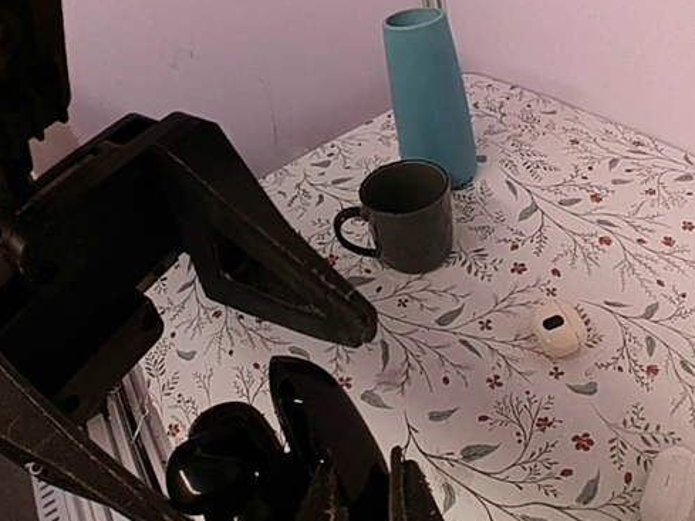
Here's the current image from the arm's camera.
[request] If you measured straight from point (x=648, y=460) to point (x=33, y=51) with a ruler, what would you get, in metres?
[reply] They're about 0.421 m apart.
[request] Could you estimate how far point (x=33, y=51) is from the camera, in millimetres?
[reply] Roughly 85 mm.
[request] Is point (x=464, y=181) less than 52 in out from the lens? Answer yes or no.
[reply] Yes.
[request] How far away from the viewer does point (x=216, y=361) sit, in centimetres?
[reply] Estimated at 48.0 cm.
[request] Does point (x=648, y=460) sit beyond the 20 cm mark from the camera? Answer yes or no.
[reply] Yes.
